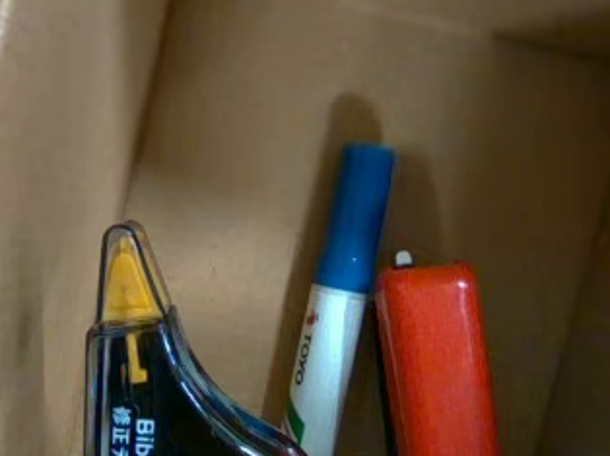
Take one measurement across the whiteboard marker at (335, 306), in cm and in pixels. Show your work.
Physical size ≈ 1.4 cm
Edge pixels: (310, 300), (364, 313)
Apparent size = sqrt((364 - 310)^2 + (313 - 300)^2) = 56 px
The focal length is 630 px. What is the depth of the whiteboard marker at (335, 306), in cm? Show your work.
Distance from the camera = focal length * physical size / apparent size = 630 * 1.4 / 56 = 15.8 cm
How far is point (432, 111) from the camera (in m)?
0.172
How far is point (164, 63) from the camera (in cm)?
17.3
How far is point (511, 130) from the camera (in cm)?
17.1
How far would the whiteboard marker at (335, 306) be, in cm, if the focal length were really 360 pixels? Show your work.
Distance from the camera = focal length * physical size / apparent size = 360 * 1.4 / 56 = 9.0 cm
